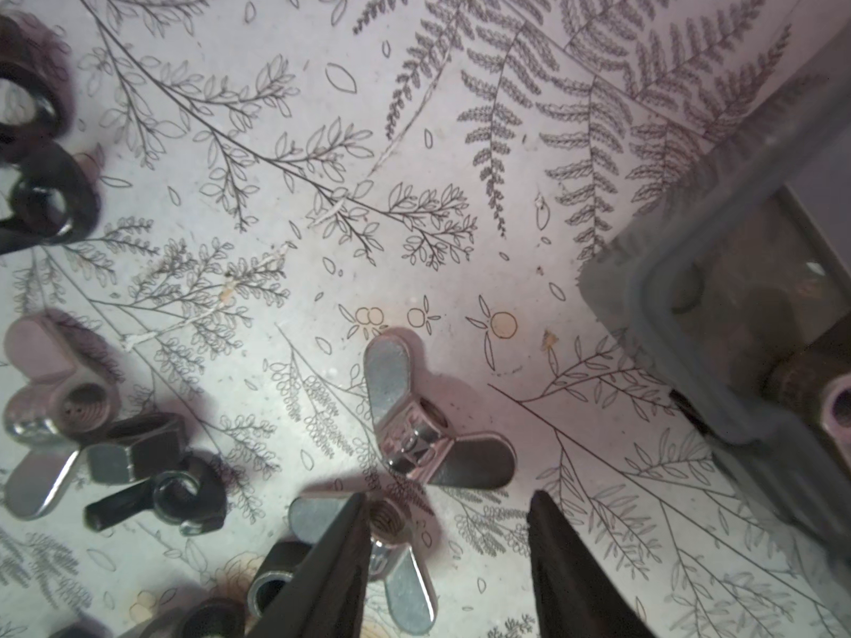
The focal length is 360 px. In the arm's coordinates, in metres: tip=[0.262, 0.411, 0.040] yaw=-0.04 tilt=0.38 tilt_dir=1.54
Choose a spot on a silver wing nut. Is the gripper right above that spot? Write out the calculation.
Silver wing nut: at (425, 420)
Where the gripper would land: (446, 475)
Offset right in the picture ≈ -0.007 m
Offset up in the picture ≈ 0.018 m
Picture right, in the arm's axes = (cos(yaw), sin(yaw)) = (cos(-0.04), sin(-0.04)) = (0.999, -0.040)
Picture up, in the arm's axes = (-sin(yaw), cos(yaw)) = (0.040, 0.999)
Move = offset right * picture right + offset up * picture up = -0.007 * (0.999, -0.040) + 0.018 * (0.040, 0.999) = (-0.006, 0.018) m
Goal = tip + move = (0.262, 0.411) + (-0.006, 0.018) = (0.256, 0.429) m
Length of the move = sqrt((-0.006)^2 + 0.018^2) = 0.019 m
Lined up (within 0.02 m)? 0.019 < 0.02, so yes
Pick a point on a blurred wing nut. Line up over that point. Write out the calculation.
Blurred wing nut: at (847, 397)
Where the gripper would land: (446, 475)
Offset right in the picture ≈ 0.109 m
Offset up in the picture ≈ 0.027 m
Picture right, in the arm's axes = (cos(yaw), sin(yaw)) = (cos(-0.04), sin(-0.04)) = (0.999, -0.040)
Picture up, in the arm's axes = (-sin(yaw), cos(yaw)) = (0.040, 0.999)
Move = offset right * picture right + offset up * picture up = 0.109 * (0.999, -0.040) + 0.027 * (0.040, 0.999) = (0.110, 0.023) m
Goal = tip + move = (0.262, 0.411) + (0.110, 0.023) = (0.372, 0.434) m
Length of the move = sqrt(0.110^2 + 0.023^2) = 0.112 m
Lined up before the move (within 0.02 m)? 0.112 >= 0.02, so no
